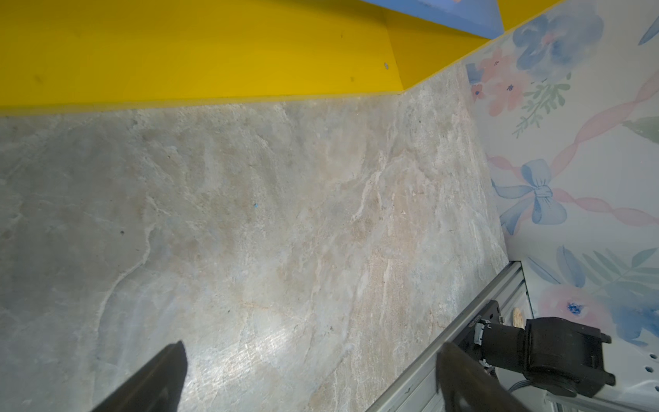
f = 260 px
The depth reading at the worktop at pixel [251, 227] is 9 inches.
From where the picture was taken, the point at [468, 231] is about 21 inches away.
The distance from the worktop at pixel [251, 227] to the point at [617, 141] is 28 inches.
